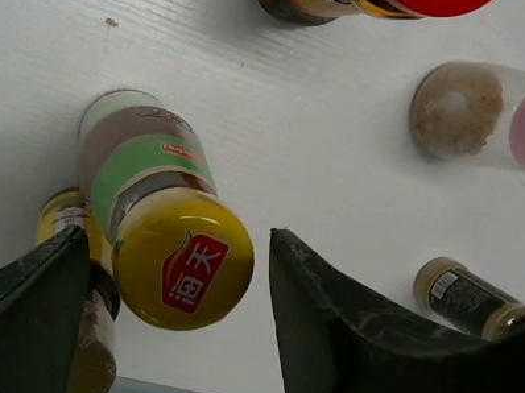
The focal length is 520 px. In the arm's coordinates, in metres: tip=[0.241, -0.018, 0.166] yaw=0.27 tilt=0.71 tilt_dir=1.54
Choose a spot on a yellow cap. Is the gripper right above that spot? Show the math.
Yellow cap: pixel (184, 248)
Where the gripper would land: (177, 238)
Gap right in the image ~ -0.003 m
Gap up in the image ~ 0.006 m
Image right, in the arm's axes = (cos(yaw), sin(yaw)) = (cos(0.27), sin(0.27)) = (0.964, 0.267)
Image up, in the arm's axes = (-sin(yaw), cos(yaw)) = (-0.267, 0.964)
Move = gap right * image right + gap up * image up = -0.003 * (0.964, 0.267) + 0.006 * (-0.267, 0.964) = (-0.004, 0.005) m
Target = tip + move = (0.241, -0.018) + (-0.004, 0.005) = (0.237, -0.013) m
Distance to move = sqrt((-0.004)**2 + 0.005**2) = 0.006 m
Lined up (within 0.02 m)? 0.006 < 0.02, so yes
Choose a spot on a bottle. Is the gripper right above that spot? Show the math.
Bottle: pixel (491, 115)
Where the gripper would land: (177, 238)
Gap right in the image ~ 0.188 m
Gap up in the image ~ 0.024 m
Image right, in the arm's axes = (cos(yaw), sin(yaw)) = (cos(0.27), sin(0.27)) = (0.964, 0.267)
Image up, in the arm's axes = (-sin(yaw), cos(yaw)) = (-0.267, 0.964)
Move = gap right * image right + gap up * image up = 0.188 * (0.964, 0.267) + 0.024 * (-0.267, 0.964) = (0.175, 0.073) m
Target = tip + move = (0.241, -0.018) + (0.175, 0.073) = (0.416, 0.055) m
Distance to move = sqrt(0.175**2 + 0.073**2) = 0.190 m
Lined up (within 0.02 m)? 0.190 >= 0.02, so no
